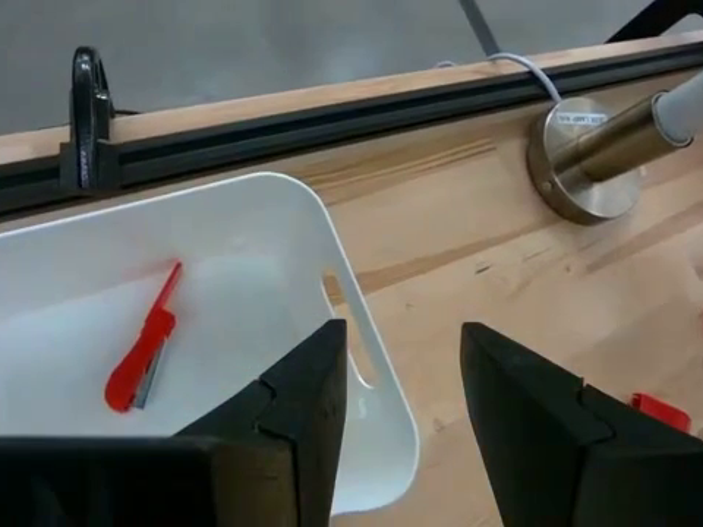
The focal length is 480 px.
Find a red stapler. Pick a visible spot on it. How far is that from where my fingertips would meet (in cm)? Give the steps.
Where the fingertips would meet: pixel (405, 350), depth ~ 11.0 cm
Red stapler: pixel (142, 356), depth ~ 21.6 cm
Ahead = object depth - fingertip depth = 21.6 - 11.0 = 10.6 cm
Right of the fingertips ~ -11.0 cm
Down from the fingertips ~ 2.2 cm
Total distance = sqrt(ahead**2 + right**2 + down**2) = sqrt(10.6**2 + (-11.0)**2 + 2.2**2) = 15.4 cm
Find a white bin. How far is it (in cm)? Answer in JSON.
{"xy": [257, 264], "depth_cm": 26.3}
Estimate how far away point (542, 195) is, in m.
0.353
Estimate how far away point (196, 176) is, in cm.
26.4
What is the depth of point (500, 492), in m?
0.085
